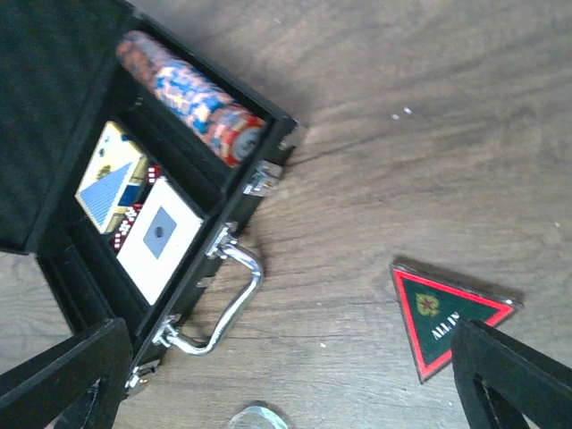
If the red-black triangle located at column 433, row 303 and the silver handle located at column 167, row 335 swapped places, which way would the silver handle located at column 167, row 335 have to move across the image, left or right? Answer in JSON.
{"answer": "right"}

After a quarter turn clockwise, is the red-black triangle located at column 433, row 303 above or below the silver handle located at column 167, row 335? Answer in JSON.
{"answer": "below"}

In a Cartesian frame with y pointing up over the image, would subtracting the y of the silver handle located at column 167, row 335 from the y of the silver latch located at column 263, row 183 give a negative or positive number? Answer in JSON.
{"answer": "positive"}

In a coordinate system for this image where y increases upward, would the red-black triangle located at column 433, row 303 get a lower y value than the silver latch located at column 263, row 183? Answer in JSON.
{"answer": "yes"}

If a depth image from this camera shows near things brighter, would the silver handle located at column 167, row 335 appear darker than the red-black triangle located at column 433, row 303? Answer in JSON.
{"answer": "yes"}

